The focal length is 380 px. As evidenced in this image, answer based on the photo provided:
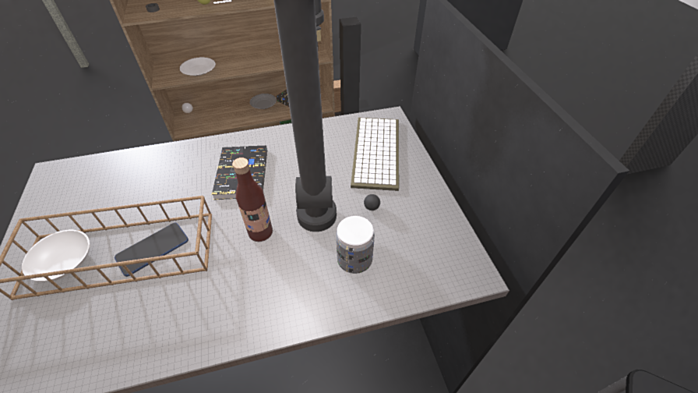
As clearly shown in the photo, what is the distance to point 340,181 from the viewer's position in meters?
1.038

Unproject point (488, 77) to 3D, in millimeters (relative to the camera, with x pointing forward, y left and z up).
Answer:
(824, -306, 260)

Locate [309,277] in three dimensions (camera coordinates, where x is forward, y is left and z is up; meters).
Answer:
(0.840, 0.088, -0.181)

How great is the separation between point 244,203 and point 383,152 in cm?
45.8

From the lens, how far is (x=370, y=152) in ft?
3.595

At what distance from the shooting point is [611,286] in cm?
178.3

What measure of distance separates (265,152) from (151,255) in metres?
0.402

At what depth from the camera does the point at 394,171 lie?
1038 mm

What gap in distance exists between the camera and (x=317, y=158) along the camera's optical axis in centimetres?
76.4

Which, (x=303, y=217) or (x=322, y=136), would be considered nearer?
(x=322, y=136)

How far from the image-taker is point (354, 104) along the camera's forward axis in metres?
2.291

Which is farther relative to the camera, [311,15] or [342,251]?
[342,251]

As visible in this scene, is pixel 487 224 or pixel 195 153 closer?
pixel 487 224

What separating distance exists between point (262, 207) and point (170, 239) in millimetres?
258

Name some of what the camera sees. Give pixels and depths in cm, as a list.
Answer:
- bottle (252, 203): 80.1 cm
- bowl (57, 254): 87.5 cm
- jar (354, 244): 76.3 cm
- ball (371, 202): 93.8 cm

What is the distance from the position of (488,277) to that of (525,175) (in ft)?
0.793

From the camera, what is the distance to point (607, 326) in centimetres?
165.5

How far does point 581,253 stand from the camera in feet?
6.248
